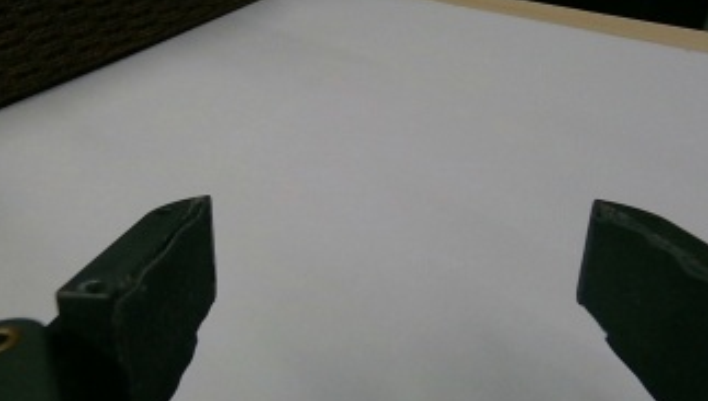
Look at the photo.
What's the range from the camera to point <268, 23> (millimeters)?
456 millimeters.
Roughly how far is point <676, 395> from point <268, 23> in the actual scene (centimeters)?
45.2 centimeters.
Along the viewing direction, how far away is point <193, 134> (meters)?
0.320 meters.
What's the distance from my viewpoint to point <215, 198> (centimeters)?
27.0 centimeters.
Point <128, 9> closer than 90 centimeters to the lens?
Yep.
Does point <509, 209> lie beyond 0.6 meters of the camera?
Nope.
